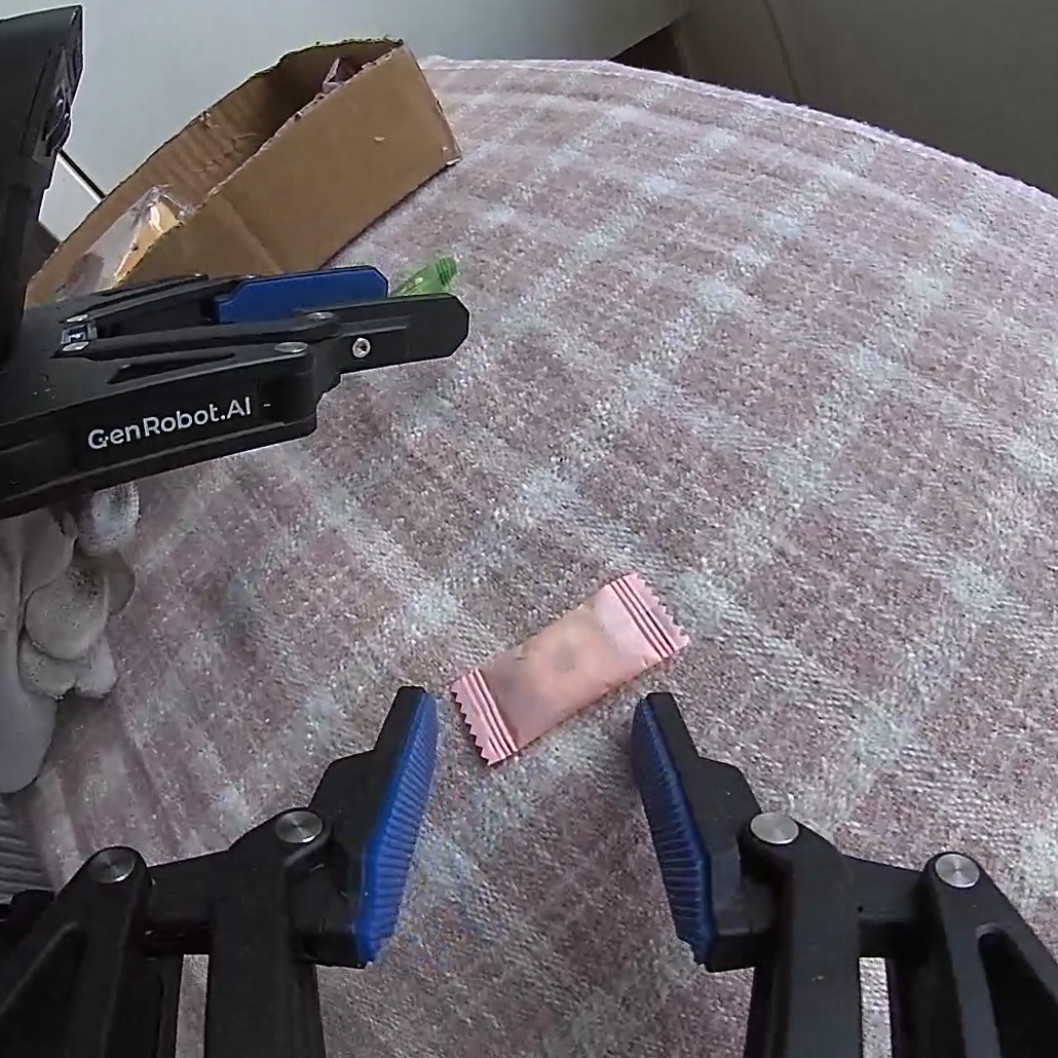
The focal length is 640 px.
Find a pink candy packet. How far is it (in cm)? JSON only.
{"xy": [618, 633], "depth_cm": 13.6}
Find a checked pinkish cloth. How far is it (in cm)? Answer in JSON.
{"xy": [989, 526], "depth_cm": 11.5}
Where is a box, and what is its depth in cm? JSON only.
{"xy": [316, 146], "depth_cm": 19.8}
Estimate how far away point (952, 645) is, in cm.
10.9
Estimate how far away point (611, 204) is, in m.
0.197
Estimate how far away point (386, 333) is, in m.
0.155
